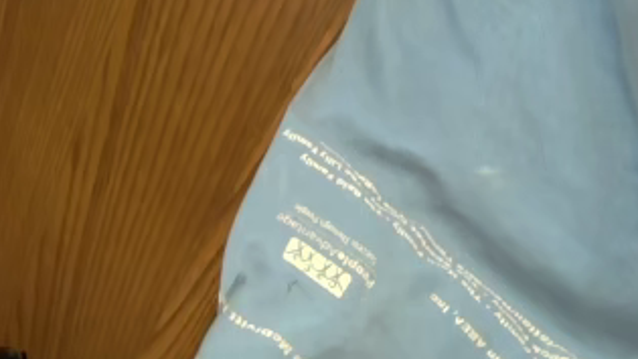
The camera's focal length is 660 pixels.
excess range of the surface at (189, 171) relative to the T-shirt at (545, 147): 12cm
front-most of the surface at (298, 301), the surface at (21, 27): the surface at (298, 301)
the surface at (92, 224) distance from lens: 47cm
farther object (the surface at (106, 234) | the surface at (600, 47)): the surface at (106, 234)
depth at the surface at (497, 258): 29cm
